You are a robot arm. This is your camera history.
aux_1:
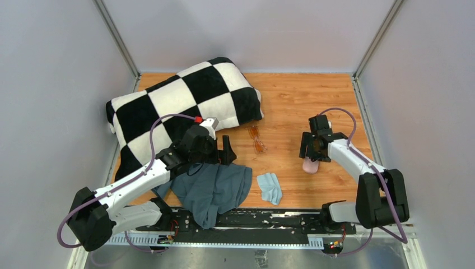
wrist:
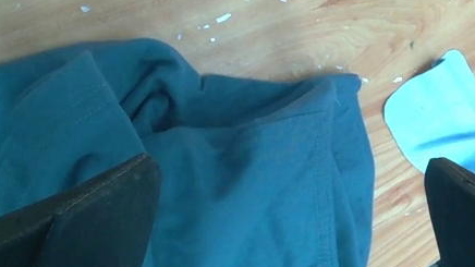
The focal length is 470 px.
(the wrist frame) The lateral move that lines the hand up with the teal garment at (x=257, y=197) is 1.6cm to the left.
